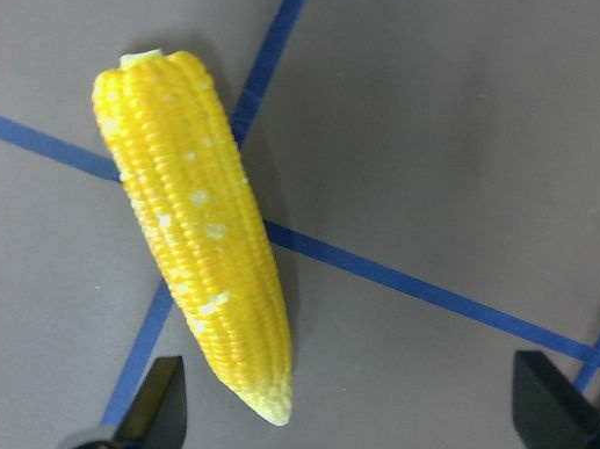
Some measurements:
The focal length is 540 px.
Side to side, the width of the corn is about 4.6 cm.
From the lens, the corn is about 19.9 cm away.
